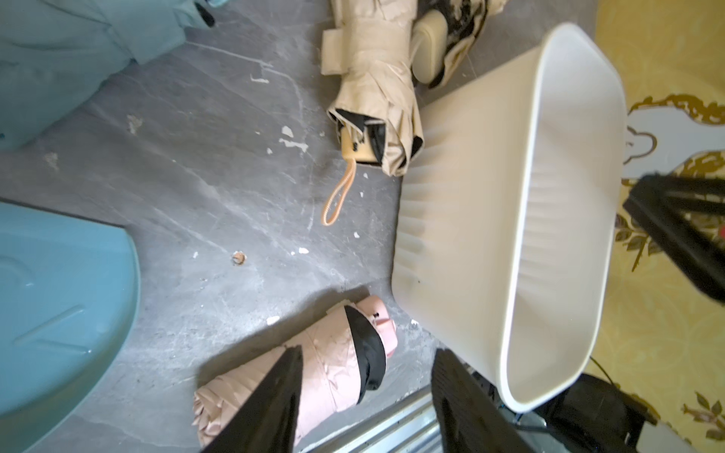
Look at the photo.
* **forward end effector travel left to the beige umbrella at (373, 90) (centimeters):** 14
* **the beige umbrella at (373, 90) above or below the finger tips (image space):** above
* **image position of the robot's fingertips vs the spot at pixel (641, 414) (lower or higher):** higher
